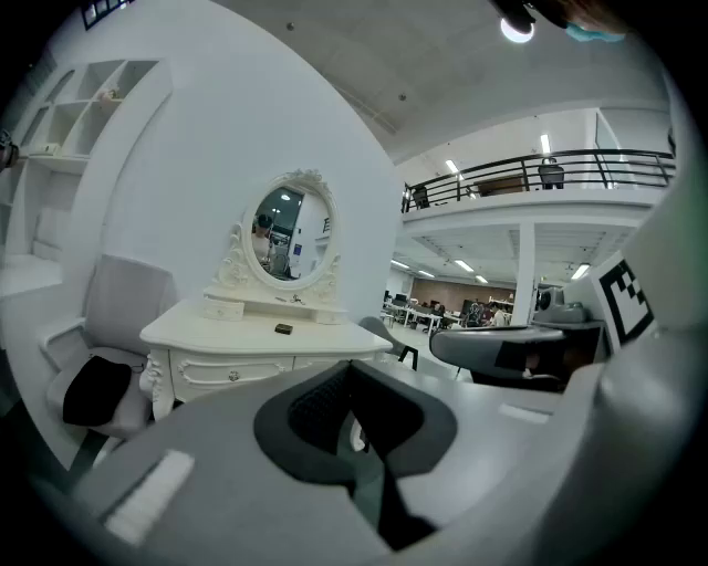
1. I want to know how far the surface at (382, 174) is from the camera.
1014 millimetres
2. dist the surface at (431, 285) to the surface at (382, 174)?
5007 millimetres
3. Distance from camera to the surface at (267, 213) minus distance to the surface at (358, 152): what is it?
-193 millimetres
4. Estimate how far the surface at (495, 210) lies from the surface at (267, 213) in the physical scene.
3090 millimetres
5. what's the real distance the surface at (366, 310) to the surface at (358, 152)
1009 millimetres
